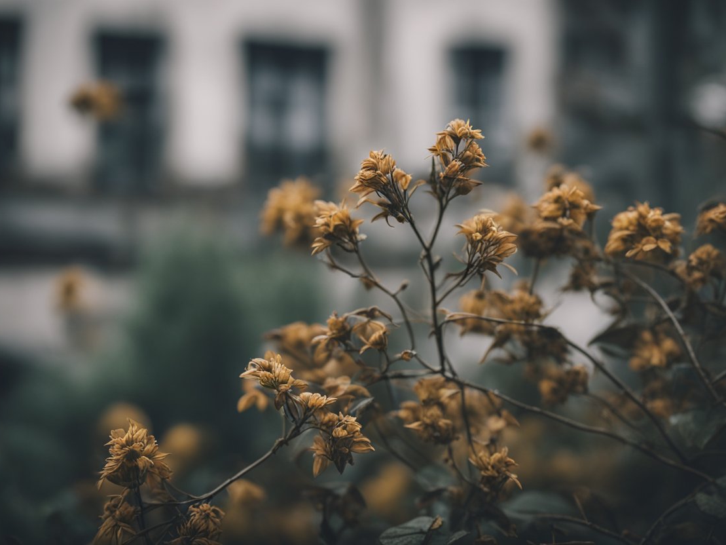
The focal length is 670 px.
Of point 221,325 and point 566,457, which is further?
point 221,325

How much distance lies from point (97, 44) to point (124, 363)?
341 cm

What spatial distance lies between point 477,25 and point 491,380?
4.10 meters

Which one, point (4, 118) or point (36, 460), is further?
point (4, 118)

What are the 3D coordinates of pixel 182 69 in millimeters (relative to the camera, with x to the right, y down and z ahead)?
(-1404, -1580, 5237)

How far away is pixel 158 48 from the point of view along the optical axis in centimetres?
526

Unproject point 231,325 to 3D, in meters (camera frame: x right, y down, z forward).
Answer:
(-0.55, 0.22, 2.81)

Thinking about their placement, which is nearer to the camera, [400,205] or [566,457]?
[400,205]

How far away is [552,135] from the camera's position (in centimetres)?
181

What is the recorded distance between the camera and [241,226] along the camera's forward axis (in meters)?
5.23

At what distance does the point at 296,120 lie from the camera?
5.51 metres

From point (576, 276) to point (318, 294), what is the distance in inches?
87.0

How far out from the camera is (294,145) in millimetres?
5493

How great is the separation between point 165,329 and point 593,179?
178cm

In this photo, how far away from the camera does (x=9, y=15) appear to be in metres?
5.01

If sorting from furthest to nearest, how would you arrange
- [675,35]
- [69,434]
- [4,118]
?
[4,118]
[69,434]
[675,35]

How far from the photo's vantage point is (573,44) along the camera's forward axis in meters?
5.50

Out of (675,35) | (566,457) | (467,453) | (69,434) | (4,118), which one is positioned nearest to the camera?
(467,453)

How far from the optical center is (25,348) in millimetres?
4949

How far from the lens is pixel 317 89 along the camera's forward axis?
5509 millimetres

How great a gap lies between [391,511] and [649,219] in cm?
123

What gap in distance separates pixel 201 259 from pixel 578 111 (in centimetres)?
185

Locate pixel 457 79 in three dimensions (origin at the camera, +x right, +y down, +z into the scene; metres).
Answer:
(0.78, -1.59, 5.55)
